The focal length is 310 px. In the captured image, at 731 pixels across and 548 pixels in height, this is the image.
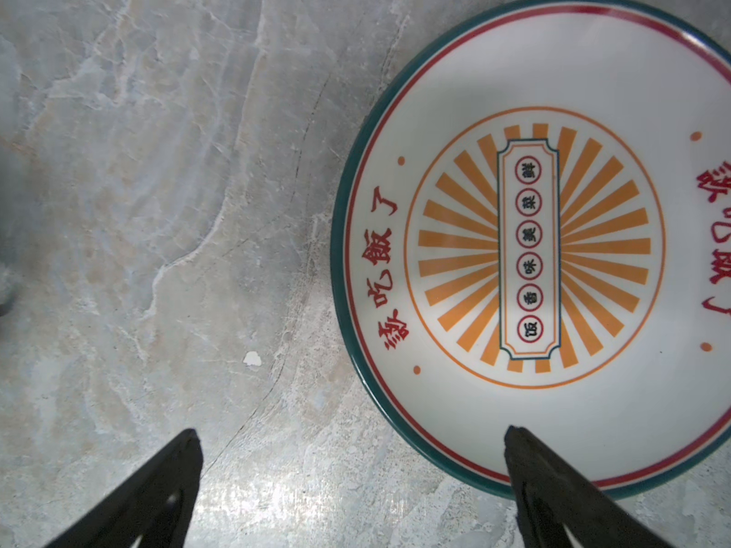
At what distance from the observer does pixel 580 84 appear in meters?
0.144

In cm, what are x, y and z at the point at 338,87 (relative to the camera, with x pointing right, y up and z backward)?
(-1.3, 8.5, -14.9)

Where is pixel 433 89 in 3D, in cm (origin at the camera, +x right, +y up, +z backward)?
(2.9, 7.5, -13.5)

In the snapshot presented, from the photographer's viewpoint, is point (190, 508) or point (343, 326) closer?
point (190, 508)

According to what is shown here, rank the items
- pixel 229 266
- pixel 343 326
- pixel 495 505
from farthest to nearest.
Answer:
pixel 229 266, pixel 343 326, pixel 495 505

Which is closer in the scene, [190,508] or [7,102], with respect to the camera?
[190,508]

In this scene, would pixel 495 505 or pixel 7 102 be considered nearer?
pixel 495 505

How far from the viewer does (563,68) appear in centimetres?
14.1

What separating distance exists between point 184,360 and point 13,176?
118 mm

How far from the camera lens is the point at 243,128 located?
5.78 inches

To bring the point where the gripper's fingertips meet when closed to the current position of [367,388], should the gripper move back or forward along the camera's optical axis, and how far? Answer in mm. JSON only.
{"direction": "forward", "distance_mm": 34}

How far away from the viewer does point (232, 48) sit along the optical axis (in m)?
0.145

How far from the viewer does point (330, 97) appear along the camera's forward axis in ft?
0.488

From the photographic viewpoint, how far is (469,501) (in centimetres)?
15.9

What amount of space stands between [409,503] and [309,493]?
0.050 metres

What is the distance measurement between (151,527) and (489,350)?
138mm

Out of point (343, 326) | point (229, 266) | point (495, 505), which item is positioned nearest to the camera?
point (495, 505)

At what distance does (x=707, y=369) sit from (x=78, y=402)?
30.0 cm

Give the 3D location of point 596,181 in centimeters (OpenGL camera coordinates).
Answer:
(10.9, 4.1, -15.0)

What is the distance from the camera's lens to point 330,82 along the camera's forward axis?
0.148 meters

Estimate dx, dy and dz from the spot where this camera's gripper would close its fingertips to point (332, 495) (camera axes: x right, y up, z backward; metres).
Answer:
(-0.012, -0.055, -0.061)

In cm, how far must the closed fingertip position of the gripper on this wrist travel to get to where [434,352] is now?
6.6

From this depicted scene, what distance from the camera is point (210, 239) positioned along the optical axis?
0.148 m

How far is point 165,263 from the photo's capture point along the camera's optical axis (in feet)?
0.482

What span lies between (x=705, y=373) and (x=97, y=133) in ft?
1.004

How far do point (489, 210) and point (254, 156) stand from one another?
116 millimetres

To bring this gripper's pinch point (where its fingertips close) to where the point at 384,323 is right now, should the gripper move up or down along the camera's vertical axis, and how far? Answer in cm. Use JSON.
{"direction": "up", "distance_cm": 2.8}
